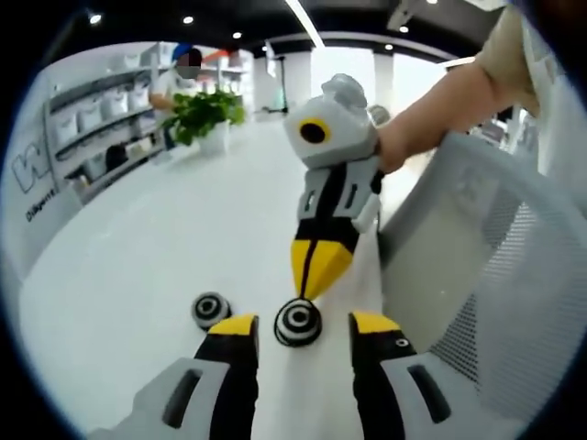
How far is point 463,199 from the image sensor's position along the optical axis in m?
0.16

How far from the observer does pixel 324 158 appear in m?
0.17

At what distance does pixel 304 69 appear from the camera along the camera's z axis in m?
3.76

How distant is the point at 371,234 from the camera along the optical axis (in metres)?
0.28

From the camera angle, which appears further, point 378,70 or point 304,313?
point 378,70

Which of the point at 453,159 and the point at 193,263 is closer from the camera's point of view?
the point at 453,159

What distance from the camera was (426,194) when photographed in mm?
210

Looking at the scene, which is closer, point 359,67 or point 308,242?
point 308,242

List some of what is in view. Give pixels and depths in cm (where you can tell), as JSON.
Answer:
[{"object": "grey mesh chair", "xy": [495, 275]}, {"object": "wheel", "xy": [211, 309], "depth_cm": 16.5}]

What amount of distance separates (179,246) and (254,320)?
0.24m

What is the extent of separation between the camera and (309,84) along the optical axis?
4.00 meters

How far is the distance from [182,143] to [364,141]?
2.543 feet

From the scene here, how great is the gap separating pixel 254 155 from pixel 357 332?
654mm

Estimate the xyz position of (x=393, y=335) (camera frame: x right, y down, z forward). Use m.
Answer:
(0.047, 0.055, 0.078)

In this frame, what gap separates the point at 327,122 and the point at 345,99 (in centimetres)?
2.9

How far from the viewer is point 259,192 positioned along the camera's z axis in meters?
0.40

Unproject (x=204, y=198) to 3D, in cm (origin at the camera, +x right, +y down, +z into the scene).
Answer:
(-21.1, -6.0, 39.8)

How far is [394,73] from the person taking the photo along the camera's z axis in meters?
3.37
